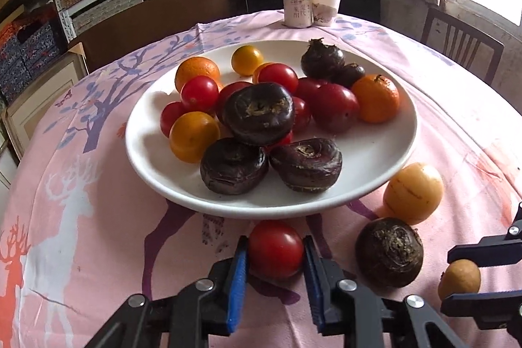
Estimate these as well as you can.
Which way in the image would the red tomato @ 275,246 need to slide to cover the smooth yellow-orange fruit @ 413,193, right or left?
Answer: right
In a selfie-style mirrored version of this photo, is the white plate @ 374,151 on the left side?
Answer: yes
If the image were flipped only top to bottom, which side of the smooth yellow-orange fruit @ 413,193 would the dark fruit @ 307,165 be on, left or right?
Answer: left
